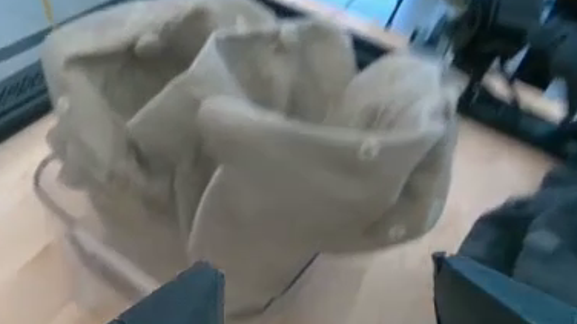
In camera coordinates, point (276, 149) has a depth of 217 millimeters.
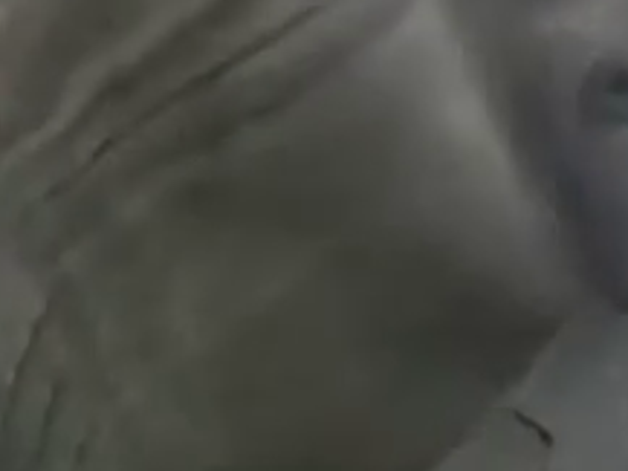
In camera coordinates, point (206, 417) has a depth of 114 millimeters.
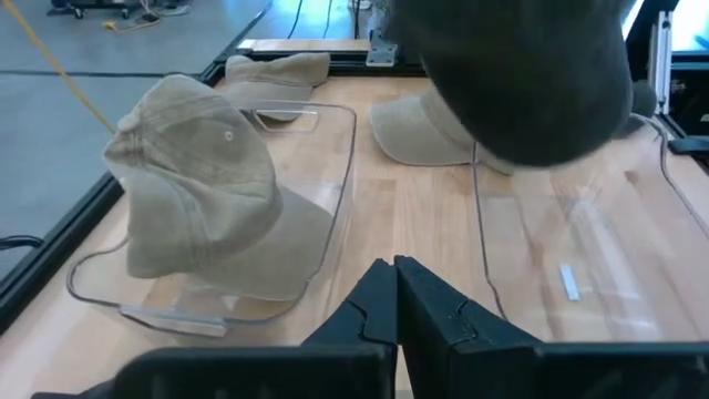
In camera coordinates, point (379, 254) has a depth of 376 millimeters.
